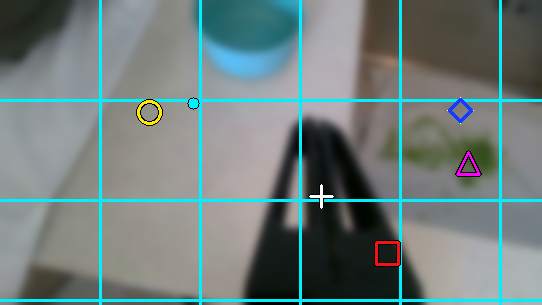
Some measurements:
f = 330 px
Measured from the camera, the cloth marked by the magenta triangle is 0.572 meters away.
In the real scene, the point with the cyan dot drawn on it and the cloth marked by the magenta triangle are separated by 0.491 meters, point to point.
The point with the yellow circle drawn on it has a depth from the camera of 0.344 meters.
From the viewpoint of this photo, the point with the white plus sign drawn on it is 0.093 meters away.
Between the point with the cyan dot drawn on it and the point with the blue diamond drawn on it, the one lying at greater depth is the point with the blue diamond drawn on it.
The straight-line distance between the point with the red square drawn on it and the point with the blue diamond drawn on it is 0.645 meters.
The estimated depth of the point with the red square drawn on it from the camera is 0.073 meters.
